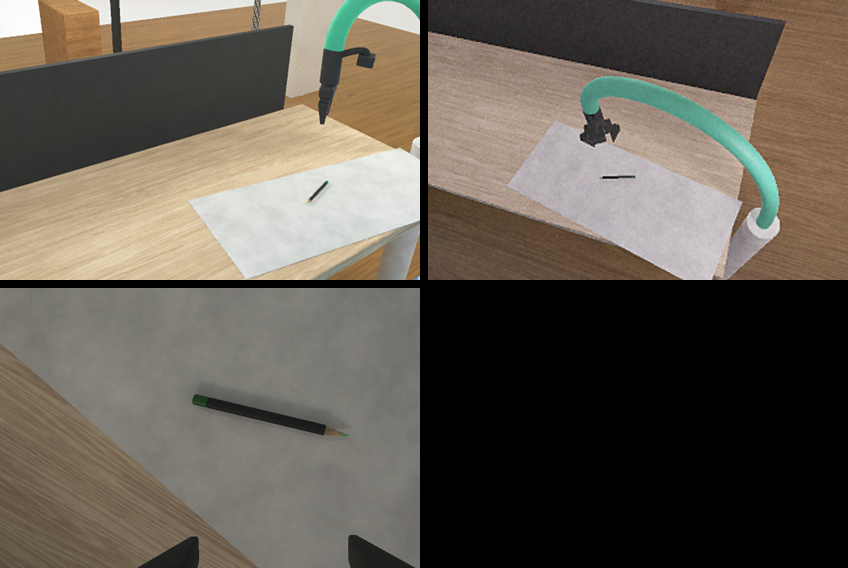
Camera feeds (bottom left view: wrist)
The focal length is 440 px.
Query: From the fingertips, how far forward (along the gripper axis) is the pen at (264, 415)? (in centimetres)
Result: 19.4
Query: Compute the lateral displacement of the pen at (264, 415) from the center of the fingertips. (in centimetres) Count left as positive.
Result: +0.5
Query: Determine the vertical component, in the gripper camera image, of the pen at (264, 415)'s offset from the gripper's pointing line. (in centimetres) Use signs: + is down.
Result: -0.9
